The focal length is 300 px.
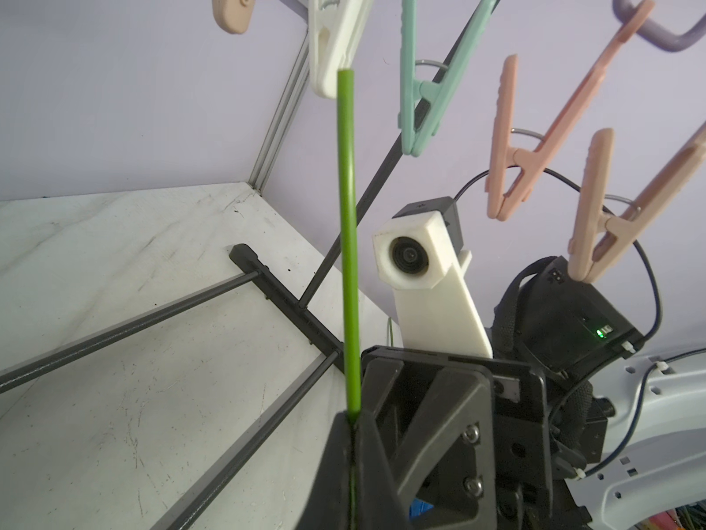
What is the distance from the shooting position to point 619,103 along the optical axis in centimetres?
46.5

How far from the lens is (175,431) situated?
30.9 centimetres

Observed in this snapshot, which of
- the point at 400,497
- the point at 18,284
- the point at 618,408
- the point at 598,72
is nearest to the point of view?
the point at 400,497

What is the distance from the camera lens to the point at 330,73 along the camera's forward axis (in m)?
0.124

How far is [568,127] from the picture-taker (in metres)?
0.104

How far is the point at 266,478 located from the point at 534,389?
30.2 centimetres

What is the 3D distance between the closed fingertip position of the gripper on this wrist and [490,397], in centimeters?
7.1

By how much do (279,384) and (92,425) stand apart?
0.634ft

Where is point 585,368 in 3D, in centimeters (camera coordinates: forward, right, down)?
(20.1, 15.8, 6.5)

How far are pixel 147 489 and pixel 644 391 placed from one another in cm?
42.8

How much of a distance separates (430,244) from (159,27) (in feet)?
1.680

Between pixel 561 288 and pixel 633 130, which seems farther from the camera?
pixel 633 130

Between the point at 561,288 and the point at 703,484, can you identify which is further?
the point at 703,484

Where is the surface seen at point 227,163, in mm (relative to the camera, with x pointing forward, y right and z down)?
(688, -290, -220)

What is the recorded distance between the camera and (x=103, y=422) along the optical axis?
0.931ft

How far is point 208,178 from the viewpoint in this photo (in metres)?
0.671

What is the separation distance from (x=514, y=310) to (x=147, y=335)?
395 mm

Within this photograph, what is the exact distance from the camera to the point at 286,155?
754 millimetres

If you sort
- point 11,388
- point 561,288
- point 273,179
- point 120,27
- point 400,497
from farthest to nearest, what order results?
point 273,179, point 120,27, point 11,388, point 561,288, point 400,497

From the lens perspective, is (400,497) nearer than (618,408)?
Yes

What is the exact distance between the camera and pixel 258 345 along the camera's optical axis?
43.5cm

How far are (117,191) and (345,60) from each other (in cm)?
56.9

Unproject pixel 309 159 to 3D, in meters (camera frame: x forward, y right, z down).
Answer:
(0.730, -0.108, -0.244)

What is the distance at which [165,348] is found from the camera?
1.186ft

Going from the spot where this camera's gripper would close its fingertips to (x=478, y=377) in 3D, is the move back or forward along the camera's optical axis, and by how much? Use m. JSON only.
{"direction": "forward", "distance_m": 0.037}

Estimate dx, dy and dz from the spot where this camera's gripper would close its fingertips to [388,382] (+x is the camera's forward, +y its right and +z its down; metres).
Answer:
(0.053, 0.017, 0.006)

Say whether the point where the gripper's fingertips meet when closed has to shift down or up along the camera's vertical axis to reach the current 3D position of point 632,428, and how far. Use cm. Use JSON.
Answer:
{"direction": "down", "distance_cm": 6.9}
